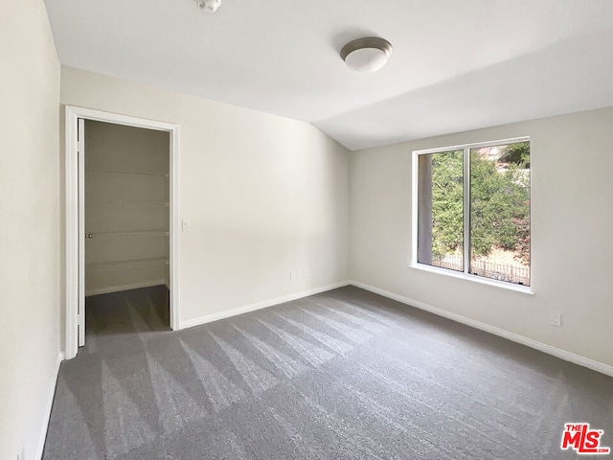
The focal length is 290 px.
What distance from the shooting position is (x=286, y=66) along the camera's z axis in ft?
7.96

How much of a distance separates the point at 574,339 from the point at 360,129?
10.3 feet

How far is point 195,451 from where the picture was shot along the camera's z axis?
164 centimetres

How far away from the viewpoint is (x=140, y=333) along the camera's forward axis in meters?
3.04

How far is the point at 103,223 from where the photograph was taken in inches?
173

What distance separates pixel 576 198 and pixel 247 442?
324cm

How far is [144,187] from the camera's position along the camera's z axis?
15.4 ft

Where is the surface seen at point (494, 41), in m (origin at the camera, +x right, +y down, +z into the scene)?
(1.25, -1.25, 1.94)

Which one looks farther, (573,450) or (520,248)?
(520,248)

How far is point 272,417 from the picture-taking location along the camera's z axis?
75.0 inches

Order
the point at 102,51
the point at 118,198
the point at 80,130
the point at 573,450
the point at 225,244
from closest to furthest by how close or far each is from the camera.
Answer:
the point at 573,450
the point at 102,51
the point at 80,130
the point at 225,244
the point at 118,198

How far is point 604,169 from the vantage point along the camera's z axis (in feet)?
7.97

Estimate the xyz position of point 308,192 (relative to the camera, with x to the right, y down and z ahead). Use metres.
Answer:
(0.03, -0.55, 4.24)

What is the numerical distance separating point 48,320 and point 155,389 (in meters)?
0.88

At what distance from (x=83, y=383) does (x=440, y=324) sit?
3432 millimetres

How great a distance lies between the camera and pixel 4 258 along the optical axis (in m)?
1.08

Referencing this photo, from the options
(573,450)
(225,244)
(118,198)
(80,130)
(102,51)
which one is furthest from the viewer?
(118,198)

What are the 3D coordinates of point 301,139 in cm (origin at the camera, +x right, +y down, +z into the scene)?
(-7, -126, 408)

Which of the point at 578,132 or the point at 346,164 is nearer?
the point at 578,132

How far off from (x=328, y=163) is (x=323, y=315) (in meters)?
2.26

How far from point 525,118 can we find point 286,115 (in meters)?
2.59

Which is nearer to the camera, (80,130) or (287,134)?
(80,130)

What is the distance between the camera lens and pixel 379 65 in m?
2.14
